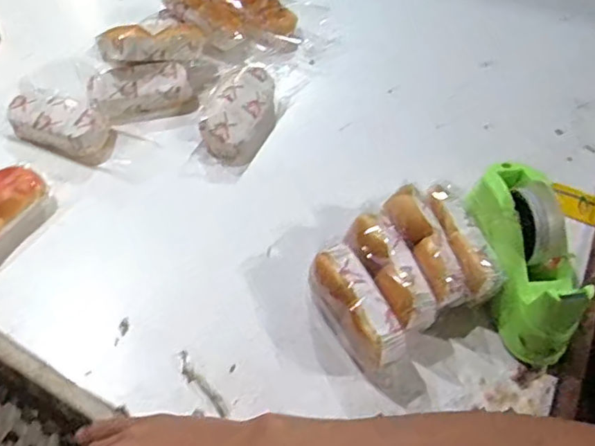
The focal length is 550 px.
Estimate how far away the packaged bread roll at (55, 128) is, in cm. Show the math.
Edge pixels: (9, 104), (114, 146)
Physical size ≈ 15.3 cm
Size in pixels = √((114 − 9)² + (146 − 104)²) = 113 px
Depth = focal length × physical size ÷ size in pixels = 550 × 15.3 ÷ 113 = 74.5 cm
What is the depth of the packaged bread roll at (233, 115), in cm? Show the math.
Edge pixels: (242, 68), (242, 166)
Physical size ≈ 13.6 cm
Size in pixels = 166 − 68 = 98 px
Depth = focal length × physical size ÷ size in pixels = 550 × 13.6 ÷ 98 = 76.3 cm
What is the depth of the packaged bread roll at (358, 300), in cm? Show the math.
Edge pixels: (319, 252), (390, 364)
Physical size ≈ 13.8 cm
Size in pixels = √((390 − 319)² + (364 − 252)²) = 133 px
Depth = focal length × physical size ÷ size in pixels = 550 × 13.8 ÷ 133 = 57.1 cm
